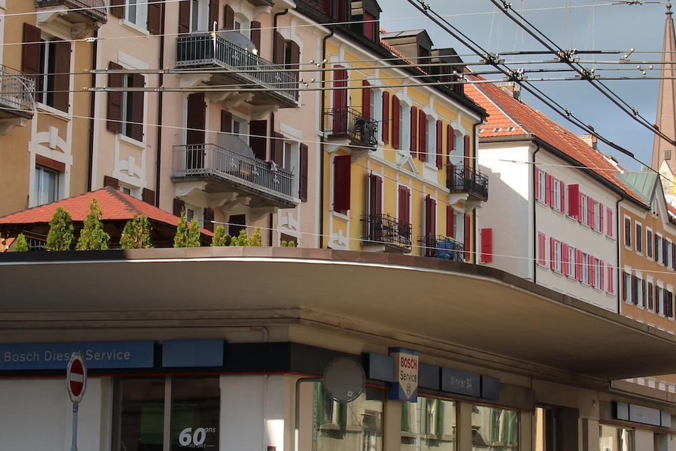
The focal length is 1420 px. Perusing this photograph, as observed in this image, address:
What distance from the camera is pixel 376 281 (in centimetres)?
1872

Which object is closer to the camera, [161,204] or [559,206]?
[161,204]

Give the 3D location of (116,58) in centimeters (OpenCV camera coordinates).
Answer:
(-563, -426, 3604)

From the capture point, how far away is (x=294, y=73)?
42.3 meters

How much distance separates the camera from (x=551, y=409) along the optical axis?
3185 cm

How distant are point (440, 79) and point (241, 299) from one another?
4108 mm

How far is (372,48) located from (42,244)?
27.6 meters

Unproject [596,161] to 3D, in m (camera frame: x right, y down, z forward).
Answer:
(12.99, -3.24, 71.57)

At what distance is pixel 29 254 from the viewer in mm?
17506

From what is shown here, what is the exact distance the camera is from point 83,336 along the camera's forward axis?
21345 mm

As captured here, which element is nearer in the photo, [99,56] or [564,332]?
[564,332]

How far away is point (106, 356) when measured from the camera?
21156mm

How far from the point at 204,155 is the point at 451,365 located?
1464 centimetres

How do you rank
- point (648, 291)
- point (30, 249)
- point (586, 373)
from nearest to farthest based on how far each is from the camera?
point (30, 249) → point (586, 373) → point (648, 291)

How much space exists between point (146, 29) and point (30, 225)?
16371 mm

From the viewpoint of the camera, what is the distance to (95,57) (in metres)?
35.3

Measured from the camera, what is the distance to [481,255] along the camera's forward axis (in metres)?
58.9

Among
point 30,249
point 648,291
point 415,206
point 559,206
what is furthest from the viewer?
point 648,291

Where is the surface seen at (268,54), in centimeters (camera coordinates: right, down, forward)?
(-211, -521, 4328)

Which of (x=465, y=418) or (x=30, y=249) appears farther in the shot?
(x=465, y=418)

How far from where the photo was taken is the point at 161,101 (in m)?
38.3

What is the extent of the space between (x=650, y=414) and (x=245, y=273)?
2257 cm

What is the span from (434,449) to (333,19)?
23.5 meters
